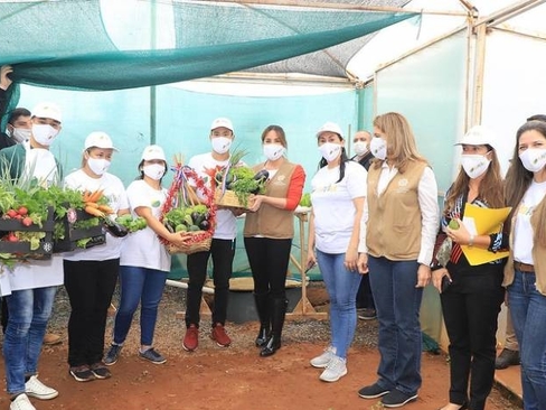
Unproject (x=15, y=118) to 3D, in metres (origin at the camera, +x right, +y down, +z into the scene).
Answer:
(-1.80, -0.61, 3.80)

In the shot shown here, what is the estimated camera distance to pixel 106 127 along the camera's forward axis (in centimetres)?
569

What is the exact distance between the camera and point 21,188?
2.68m

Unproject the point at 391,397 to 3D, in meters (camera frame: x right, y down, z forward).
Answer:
(0.71, 1.16, 3.37)

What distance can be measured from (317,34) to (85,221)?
2.05m

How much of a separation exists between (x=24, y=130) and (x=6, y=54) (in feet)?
1.83

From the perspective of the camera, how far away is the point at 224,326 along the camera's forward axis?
15.7ft

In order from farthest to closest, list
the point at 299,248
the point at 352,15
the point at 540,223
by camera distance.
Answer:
the point at 299,248 > the point at 352,15 > the point at 540,223

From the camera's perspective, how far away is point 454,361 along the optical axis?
3034 millimetres

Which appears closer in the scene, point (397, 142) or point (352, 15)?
point (397, 142)

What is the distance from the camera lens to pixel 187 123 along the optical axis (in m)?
6.25

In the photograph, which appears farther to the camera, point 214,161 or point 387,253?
point 214,161

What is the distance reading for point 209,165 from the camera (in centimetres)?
422

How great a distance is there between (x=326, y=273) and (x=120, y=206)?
1.47 m

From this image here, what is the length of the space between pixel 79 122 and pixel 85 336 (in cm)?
272

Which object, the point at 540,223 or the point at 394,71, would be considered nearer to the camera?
the point at 540,223

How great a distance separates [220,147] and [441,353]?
240 cm

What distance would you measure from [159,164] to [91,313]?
1.08 metres

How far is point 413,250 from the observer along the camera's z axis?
3.11 meters

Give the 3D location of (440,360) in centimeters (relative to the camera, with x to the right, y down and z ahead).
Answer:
(130, 120, 432)

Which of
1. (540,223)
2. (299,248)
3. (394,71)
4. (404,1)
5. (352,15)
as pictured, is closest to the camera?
(540,223)

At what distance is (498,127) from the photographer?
423 cm

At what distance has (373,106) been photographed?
6136 millimetres
